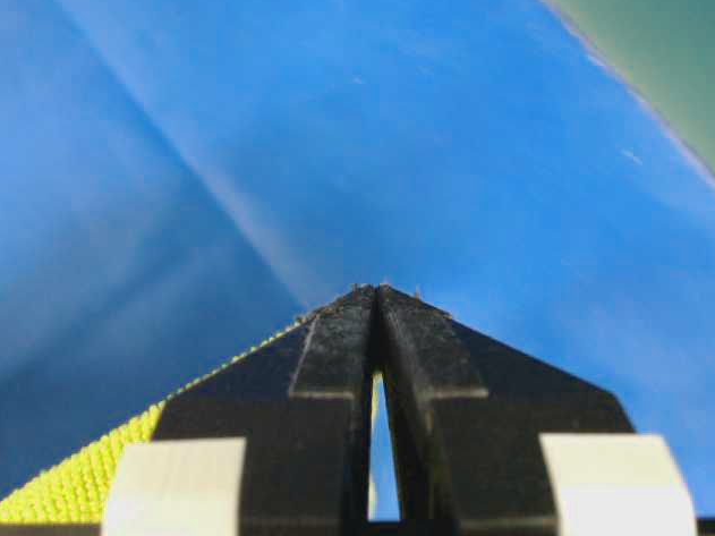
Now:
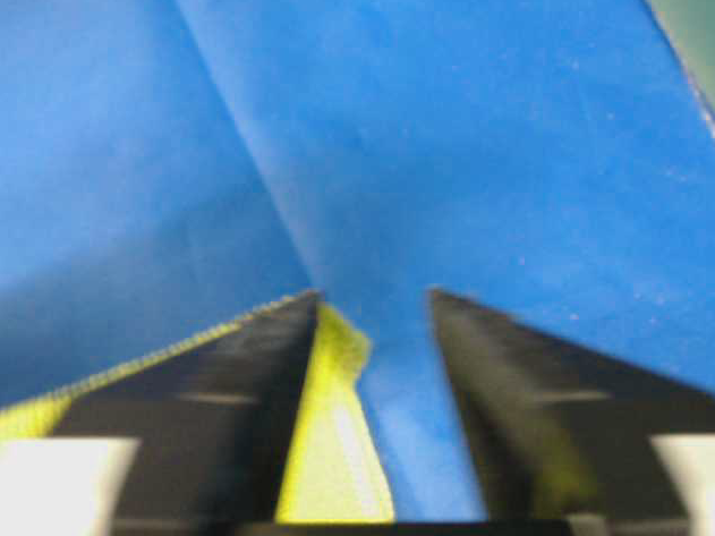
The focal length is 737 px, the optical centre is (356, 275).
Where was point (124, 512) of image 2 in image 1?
on the gripper
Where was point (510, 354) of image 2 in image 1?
on the gripper
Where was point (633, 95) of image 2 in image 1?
out of view
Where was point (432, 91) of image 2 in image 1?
out of view
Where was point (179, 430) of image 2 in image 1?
on the gripper
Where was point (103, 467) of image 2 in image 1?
on the gripper
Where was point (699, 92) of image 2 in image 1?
out of view
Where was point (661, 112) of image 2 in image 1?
out of view
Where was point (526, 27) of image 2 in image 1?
out of view
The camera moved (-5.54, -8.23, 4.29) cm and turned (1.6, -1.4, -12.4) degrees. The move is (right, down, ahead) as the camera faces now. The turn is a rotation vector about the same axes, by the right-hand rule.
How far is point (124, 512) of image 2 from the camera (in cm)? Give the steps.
In image 1: it moves with the camera, so can't triangulate
Estimated depth ≈ 7.8 cm
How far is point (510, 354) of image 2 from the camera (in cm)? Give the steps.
In image 1: it moves with the camera, so can't triangulate
Estimated depth ≈ 12.1 cm
